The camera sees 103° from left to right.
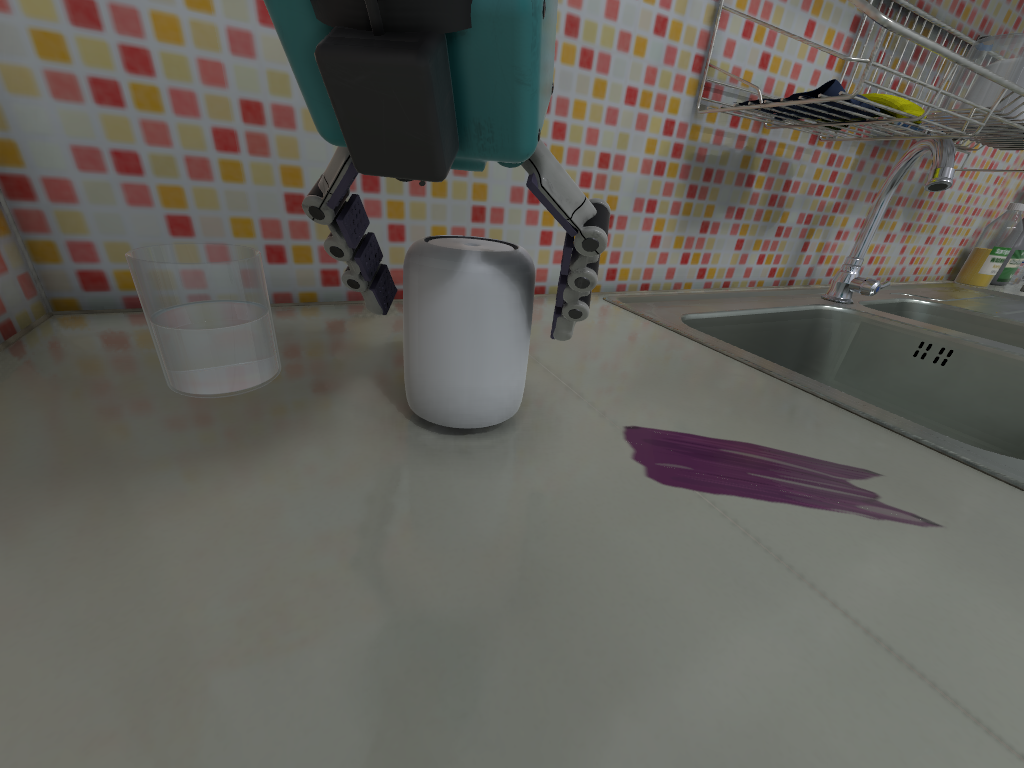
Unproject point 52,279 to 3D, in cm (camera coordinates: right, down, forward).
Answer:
(-40.7, -9.3, 36.1)

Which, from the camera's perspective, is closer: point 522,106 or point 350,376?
point 522,106

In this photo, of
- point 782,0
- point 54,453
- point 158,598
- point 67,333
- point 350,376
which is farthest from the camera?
point 782,0

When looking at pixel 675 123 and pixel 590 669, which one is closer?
pixel 590 669

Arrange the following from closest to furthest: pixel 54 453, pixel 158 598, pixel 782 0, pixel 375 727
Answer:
pixel 375 727, pixel 158 598, pixel 54 453, pixel 782 0

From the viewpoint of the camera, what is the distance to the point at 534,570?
17.4 centimetres

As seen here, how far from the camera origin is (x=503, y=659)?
14.1cm

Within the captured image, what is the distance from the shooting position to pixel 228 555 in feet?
0.548

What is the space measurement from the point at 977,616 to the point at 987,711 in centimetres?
5.0

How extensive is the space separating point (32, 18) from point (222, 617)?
453mm

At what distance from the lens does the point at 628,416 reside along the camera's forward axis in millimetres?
300

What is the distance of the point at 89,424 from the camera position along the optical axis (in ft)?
0.769

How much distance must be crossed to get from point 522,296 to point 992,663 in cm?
24.7

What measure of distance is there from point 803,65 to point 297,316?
2.629 feet

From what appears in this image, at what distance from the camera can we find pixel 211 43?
0.340 m

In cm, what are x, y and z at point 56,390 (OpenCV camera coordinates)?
(-29.4, 0.4, 26.2)

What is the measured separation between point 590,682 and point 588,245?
170mm

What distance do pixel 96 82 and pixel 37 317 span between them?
0.201m

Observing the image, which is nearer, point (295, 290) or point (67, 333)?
point (67, 333)

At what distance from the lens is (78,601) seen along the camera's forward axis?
0.476 ft

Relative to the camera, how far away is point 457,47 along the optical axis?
0.387 ft

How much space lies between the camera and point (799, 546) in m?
0.200

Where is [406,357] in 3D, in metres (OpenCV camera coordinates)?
(-0.064, -0.016, 0.246)
